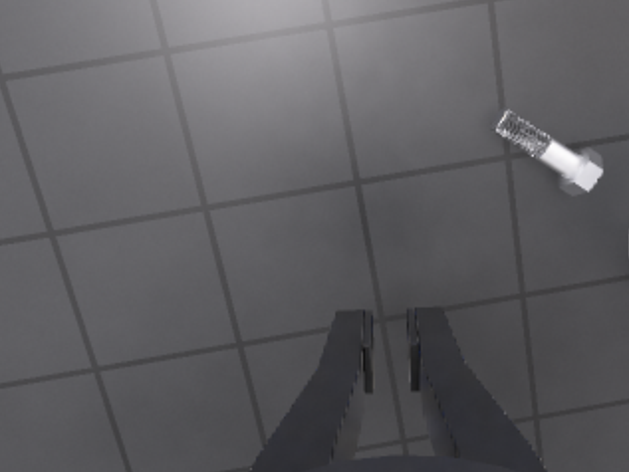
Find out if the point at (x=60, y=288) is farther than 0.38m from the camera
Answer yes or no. No
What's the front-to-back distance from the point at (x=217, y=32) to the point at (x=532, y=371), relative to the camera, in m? 0.026
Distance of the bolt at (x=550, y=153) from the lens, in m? 0.142
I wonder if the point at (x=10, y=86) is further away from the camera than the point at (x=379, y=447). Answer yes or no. No
